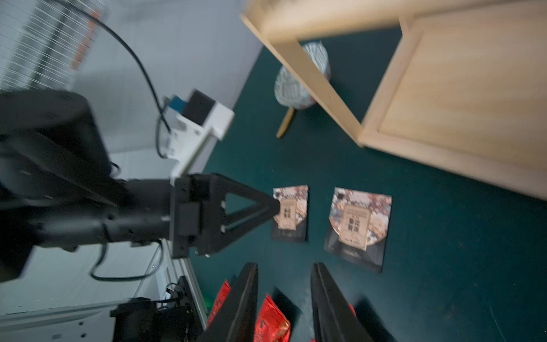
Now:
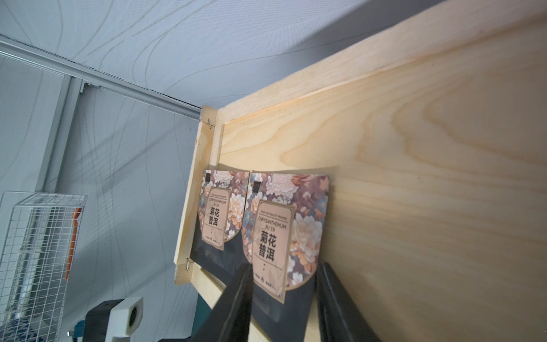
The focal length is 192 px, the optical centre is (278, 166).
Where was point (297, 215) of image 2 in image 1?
moved
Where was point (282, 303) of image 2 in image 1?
moved
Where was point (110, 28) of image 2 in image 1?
out of view
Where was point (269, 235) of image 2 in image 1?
moved
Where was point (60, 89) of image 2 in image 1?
out of view
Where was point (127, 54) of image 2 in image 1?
out of view
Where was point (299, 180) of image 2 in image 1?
moved
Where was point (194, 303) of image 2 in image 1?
hidden
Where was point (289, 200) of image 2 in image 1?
moved
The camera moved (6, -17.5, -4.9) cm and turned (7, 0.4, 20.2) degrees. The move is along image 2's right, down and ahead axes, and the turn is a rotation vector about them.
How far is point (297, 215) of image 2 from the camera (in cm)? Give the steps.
In image 1: it moved, so can't triangulate
Estimated depth ≈ 11.7 cm
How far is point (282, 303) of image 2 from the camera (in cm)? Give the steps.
In image 1: it moved, so can't triangulate
Estimated depth ≈ 11.4 cm
